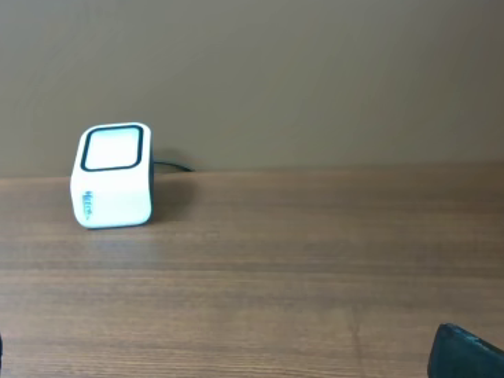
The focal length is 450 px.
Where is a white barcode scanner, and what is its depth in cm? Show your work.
Position in the image: (111, 178)
Endpoints: (71, 177), (153, 173)
Size in pixels = sqrt((153 - 71)^2 + (177 - 173)^2) = 82 px
Actual size ≈ 9.5 cm
Distance = focal length * actual size / size in pixels = 450 * 9.5 / 82 = 52.1 cm
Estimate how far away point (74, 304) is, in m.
0.40
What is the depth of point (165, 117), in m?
0.62
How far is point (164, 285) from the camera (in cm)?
41.6
